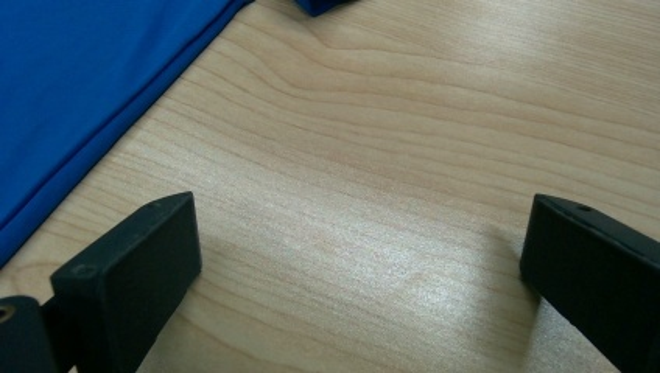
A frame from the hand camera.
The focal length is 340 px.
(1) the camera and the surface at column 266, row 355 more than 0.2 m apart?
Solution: no
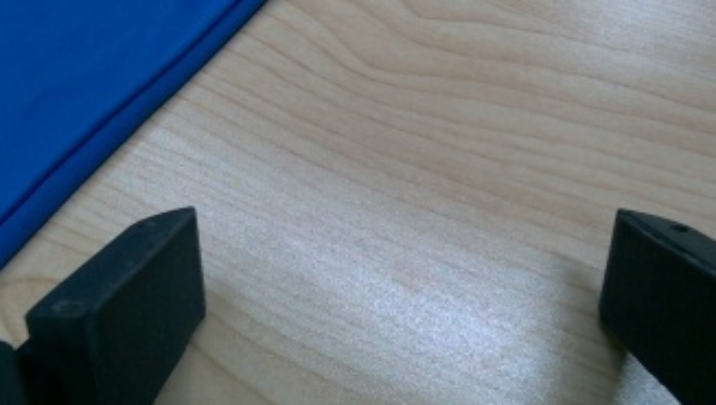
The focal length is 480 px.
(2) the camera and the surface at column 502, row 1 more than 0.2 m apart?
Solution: no
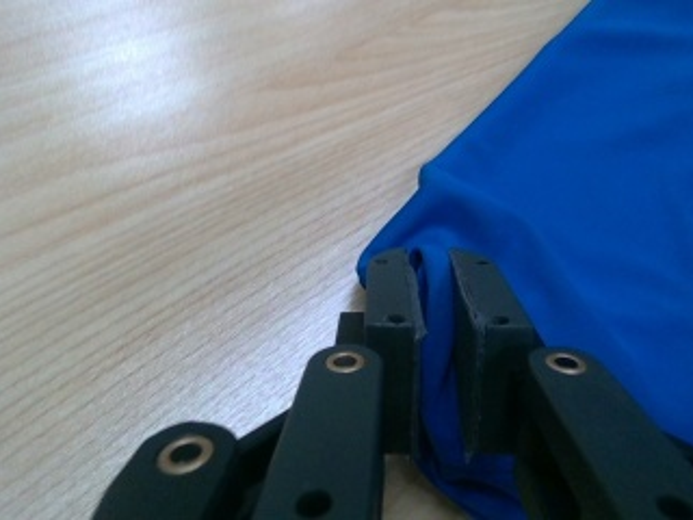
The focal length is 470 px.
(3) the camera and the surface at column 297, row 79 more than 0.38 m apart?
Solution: no
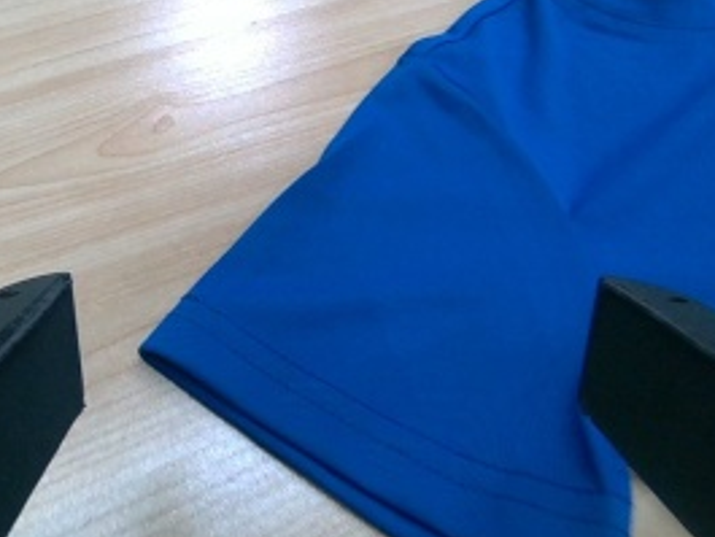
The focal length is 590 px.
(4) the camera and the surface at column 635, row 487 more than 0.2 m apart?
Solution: no
